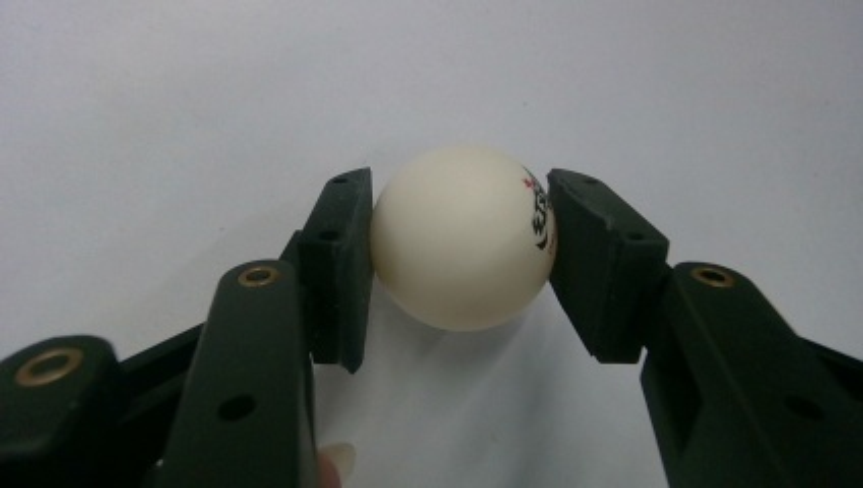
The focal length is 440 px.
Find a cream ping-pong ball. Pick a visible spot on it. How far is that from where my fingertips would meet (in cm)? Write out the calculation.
Where the fingertips would meet: at (450, 224), depth ≈ 10.8 cm
Cream ping-pong ball: at (463, 218), depth ≈ 8.0 cm
Ahead = object depth - fingertip depth = 8.0 - 10.8 = -2.8 cm
Right of the fingertips ≈ 0.1 cm
Down from the fingertips ≈ 0.0 cm
Total distance = √(ahead² + right² + down²) = √((-2.8)² + 0.1² + 0.0²) = 2.8 cm
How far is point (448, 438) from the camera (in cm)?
10.1
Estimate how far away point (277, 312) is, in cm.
6.8
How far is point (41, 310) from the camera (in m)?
0.096
